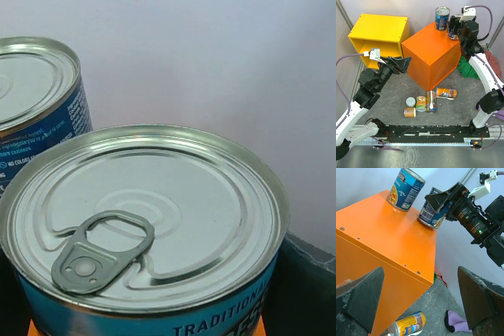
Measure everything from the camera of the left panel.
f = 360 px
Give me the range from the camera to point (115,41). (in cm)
33.4 centimetres.
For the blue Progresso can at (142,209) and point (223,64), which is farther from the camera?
Point (223,64).
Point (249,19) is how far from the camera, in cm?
32.1 centimetres.
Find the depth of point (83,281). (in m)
0.081 metres.
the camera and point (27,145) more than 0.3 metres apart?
No.
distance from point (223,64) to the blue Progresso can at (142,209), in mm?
279 millimetres.
